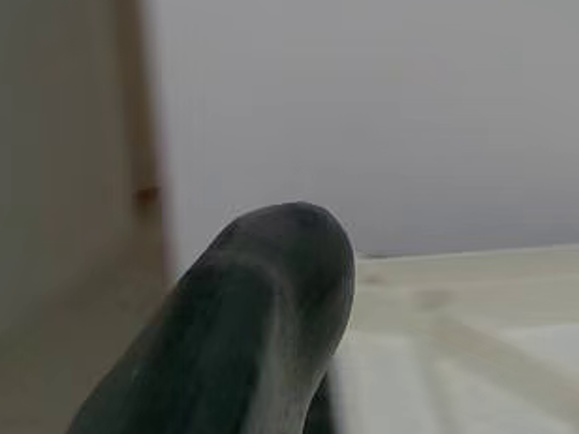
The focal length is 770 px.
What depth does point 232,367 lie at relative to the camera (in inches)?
2.56

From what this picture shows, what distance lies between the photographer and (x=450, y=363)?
0.421 m

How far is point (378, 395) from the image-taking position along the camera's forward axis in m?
0.392

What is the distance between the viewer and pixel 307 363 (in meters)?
0.088

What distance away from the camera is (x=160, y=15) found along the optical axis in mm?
576

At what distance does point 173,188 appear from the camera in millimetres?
620

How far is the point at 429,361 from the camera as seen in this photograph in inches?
16.64

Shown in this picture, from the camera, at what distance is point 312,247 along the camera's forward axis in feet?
0.306
